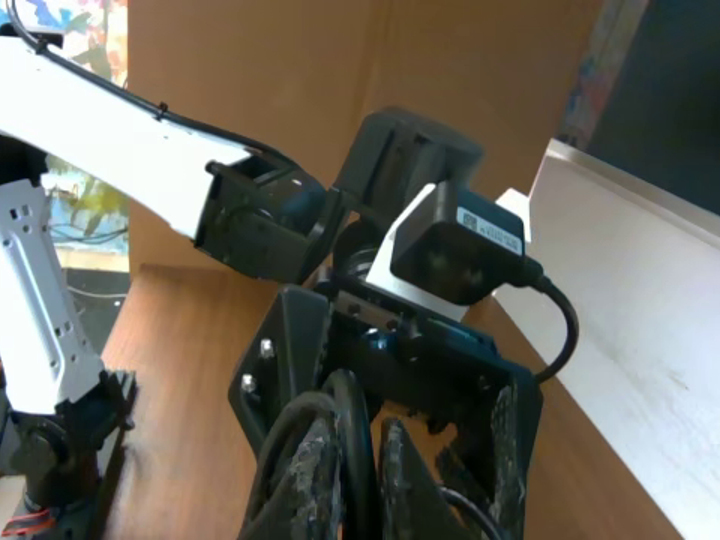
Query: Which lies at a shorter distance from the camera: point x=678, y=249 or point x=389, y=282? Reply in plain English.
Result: Point x=389, y=282 is nearer.
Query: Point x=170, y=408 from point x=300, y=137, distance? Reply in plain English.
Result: Roughly 521 mm in a straight line.
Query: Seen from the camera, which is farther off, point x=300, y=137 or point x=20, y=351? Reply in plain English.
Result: Point x=300, y=137 is deeper.
